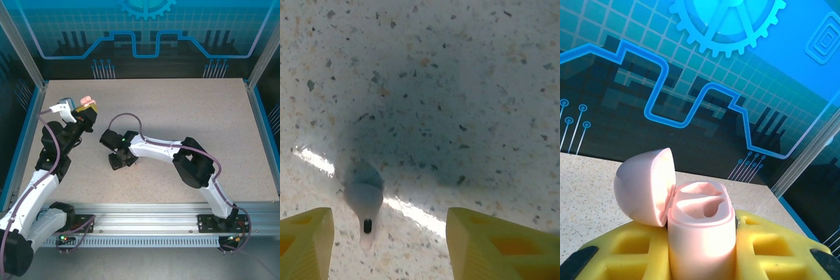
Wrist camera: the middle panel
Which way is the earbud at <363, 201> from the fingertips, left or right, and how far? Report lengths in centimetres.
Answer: 1.0 cm to the left
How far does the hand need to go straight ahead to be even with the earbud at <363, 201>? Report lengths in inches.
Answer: approximately 0.5 in
